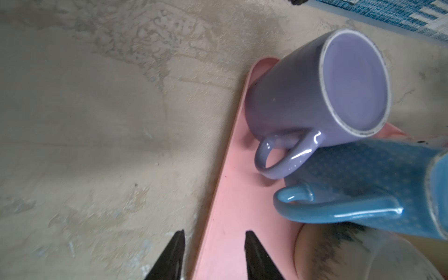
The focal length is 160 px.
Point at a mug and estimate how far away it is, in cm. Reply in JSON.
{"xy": [318, 102], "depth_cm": 10.3}
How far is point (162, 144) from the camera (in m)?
0.154
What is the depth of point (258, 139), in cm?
18.1
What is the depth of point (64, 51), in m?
0.138
